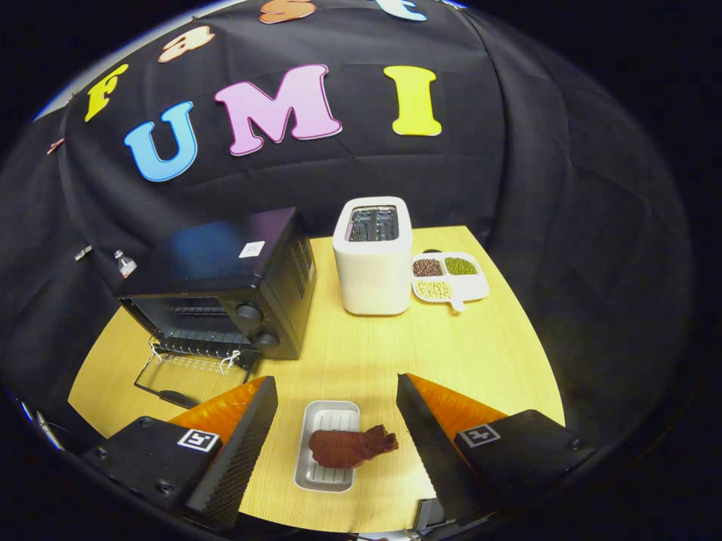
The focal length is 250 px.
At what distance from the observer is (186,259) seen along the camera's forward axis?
321mm

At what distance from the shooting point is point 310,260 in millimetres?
490

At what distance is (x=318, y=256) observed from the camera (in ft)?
1.96

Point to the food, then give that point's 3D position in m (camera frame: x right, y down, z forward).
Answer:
(350, 445), at (-0.004, 0.195, 0.181)

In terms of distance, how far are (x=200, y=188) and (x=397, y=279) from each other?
0.74 m

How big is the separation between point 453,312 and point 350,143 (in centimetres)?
59.5

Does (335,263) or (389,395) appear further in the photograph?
(335,263)

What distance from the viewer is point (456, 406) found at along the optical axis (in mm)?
93

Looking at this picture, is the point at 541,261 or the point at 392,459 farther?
the point at 541,261

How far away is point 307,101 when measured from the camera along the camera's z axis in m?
0.54

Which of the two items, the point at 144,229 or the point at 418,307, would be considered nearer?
the point at 418,307

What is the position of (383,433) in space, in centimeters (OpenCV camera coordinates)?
(2.7, 17.7, 18.4)

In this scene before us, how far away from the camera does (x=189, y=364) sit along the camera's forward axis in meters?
0.35

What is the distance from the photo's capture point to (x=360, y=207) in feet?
1.58

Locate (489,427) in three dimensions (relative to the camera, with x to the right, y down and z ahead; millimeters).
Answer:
(52, 67, 66)

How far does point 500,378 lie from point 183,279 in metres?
0.49

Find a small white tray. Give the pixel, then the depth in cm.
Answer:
(326, 421), 26.7 cm

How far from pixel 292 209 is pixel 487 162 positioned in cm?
70.2

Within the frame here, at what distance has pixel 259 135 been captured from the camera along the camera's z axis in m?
0.59

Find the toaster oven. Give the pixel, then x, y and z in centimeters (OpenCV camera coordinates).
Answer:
(224, 282), at (-16.2, 1.5, 26.1)

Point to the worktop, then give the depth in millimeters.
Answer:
[371,353], 365 millimeters
